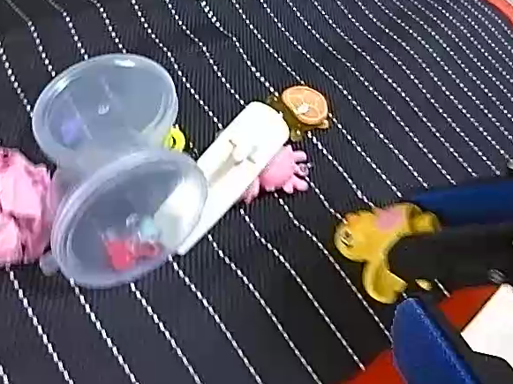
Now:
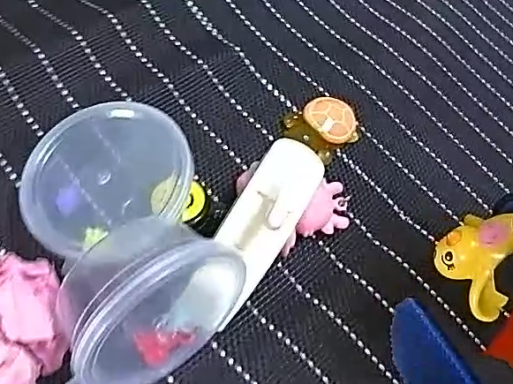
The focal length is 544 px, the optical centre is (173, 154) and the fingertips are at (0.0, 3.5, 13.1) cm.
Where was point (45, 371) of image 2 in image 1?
[28, 251]
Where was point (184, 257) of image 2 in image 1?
[158, 157]
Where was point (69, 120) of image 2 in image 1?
[81, 65]
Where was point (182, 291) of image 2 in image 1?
[153, 208]
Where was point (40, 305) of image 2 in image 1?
[34, 193]
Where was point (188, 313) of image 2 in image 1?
[155, 226]
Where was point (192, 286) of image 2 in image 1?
[161, 203]
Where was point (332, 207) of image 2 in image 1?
[294, 170]
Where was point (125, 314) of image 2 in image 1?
[100, 195]
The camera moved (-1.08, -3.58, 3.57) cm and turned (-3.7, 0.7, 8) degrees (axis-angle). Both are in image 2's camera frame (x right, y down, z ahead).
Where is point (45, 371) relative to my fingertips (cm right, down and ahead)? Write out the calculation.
Same point in image 1: (28, 251)
Lens distortion: too large to triangulate
Estimated depth ≈ 15.5 cm
Right of the camera ≈ -3.9 cm
Down from the camera ≈ 6.7 cm
From the fingertips = (right, down, depth) − fingertips = (-3.9, 6.7, 15.5) − (0.0, 3.5, 13.1) = (-3.9, 3.2, 2.4) cm
Between the fingers? no
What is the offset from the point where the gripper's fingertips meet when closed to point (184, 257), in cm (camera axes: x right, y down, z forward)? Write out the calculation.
Same point in image 1: (158, 157)
Lens distortion: small
Without the rotation = (158, 157) rotated by (3.7, -0.7, -8) degrees = (149, 124)
Parallax in y = 124 − 257 = -133 px
Pixels from centre = 124 − 154 = -30 px
Depth = (focal length × move down − pixels from centre × move ahead) ÷ parallax = (544 × (-3.58) − (-30) × 3.57) ÷ (-133) = (-1947.52 − (-107.1)) ÷ (-133) = -1840.42 ÷ (-133) = 13.8 cm
Right of the camera = (x − centre x) × depth ÷ focal length = (184 − 173) × 13.8 ÷ 544 = 0.3 cm
Down from the camera = (y − centre y) × depth ÷ focal length = (257 − 154) × 13.8 ÷ 544 = 2.6 cm
From the fingertips = (right, down, depth) − fingertips = (0.3, 2.6, 13.8) − (0.0, 3.5, 13.1) = (0.3, -0.9, 0.7) cm
Between the fingers? maybe
